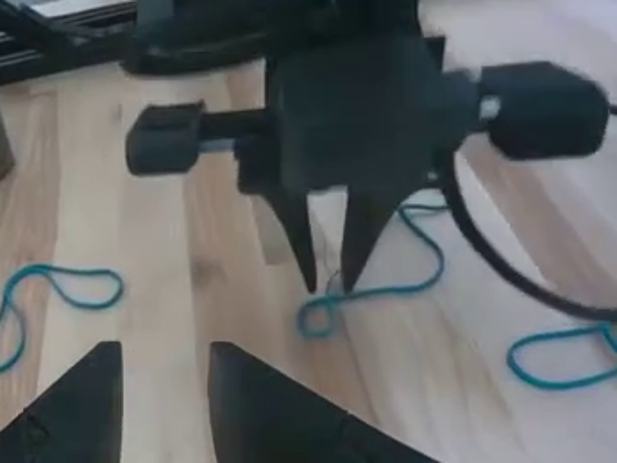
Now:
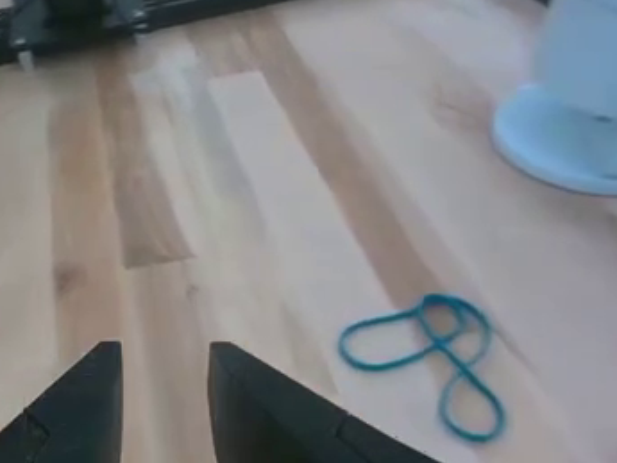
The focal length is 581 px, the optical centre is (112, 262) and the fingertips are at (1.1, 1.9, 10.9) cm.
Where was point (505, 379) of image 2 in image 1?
out of view
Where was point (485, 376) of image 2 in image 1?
out of view
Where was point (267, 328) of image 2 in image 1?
[422, 333]
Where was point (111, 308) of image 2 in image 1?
[251, 303]
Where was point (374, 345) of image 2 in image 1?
[550, 362]
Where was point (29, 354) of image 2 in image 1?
[168, 344]
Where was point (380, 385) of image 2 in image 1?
[557, 404]
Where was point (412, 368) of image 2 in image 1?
[598, 389]
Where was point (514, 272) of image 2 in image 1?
out of view
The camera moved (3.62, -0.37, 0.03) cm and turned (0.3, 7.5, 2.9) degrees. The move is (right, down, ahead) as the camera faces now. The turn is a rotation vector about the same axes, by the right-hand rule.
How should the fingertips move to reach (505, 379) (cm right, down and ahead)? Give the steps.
Match in image 1: out of view, so can't triangulate
Depth by eye ≈ 25.6 cm
Right of the camera ≈ 17.5 cm
Down from the camera ≈ 5.2 cm
Offset = (right, down, depth) - fingertips = (17.5, 5.2, 25.6) - (1.1, 1.9, 10.9) = (16.4, 3.3, 14.7) cm
Between the fingers? no
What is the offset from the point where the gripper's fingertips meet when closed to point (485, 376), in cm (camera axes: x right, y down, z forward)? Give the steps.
Match in image 1: out of view, so can't triangulate
Depth by eye ≈ 25.9 cm
Right of the camera ≈ 16.8 cm
Down from the camera ≈ 5.1 cm
Offset = (right, down, depth) - fingertips = (16.8, 5.1, 25.9) - (1.1, 1.9, 10.9) = (15.7, 3.2, 15.0) cm
Between the fingers? no
